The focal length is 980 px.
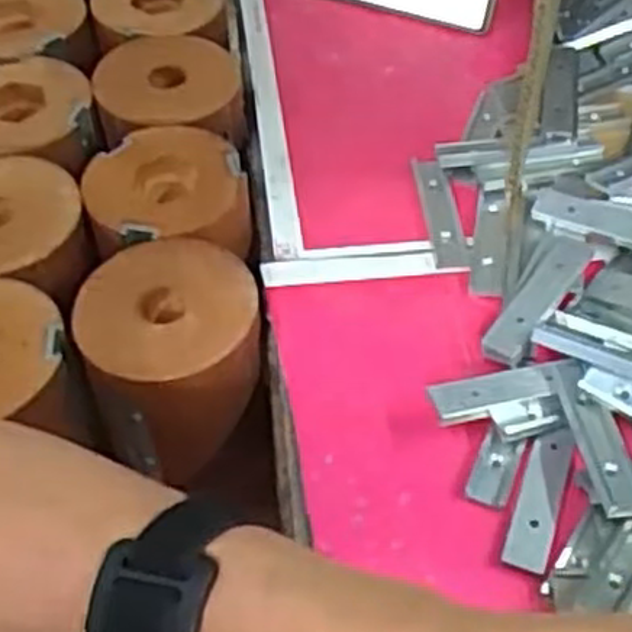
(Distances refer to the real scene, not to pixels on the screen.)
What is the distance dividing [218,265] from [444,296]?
0.115m

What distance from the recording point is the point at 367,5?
64.6 cm

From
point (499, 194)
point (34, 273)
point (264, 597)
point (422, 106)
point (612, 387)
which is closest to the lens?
point (264, 597)

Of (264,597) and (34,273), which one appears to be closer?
(264,597)

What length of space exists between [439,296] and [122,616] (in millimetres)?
245

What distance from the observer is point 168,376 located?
1.421 feet

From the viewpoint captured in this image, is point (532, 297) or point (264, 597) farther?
point (532, 297)

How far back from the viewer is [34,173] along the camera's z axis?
513mm

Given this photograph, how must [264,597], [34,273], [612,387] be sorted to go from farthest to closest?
[34,273], [612,387], [264,597]

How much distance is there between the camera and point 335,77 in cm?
60.4

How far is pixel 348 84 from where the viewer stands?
1.975ft

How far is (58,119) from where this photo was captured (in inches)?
21.48

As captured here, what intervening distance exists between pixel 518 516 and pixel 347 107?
0.282m

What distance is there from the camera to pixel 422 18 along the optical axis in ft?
2.096

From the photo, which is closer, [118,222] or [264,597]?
[264,597]

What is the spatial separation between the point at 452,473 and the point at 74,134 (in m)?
0.271

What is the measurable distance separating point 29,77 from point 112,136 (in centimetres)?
6.5

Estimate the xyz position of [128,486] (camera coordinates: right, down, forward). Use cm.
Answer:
(-5.8, 5.3, 33.7)

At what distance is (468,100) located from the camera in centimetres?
58.7

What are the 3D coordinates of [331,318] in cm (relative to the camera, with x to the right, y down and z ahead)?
(0.8, 0.0, 49.1)

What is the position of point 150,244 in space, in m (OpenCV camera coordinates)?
(-0.077, -0.035, 0.482)

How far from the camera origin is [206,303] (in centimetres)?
45.9

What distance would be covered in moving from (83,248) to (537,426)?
0.228m
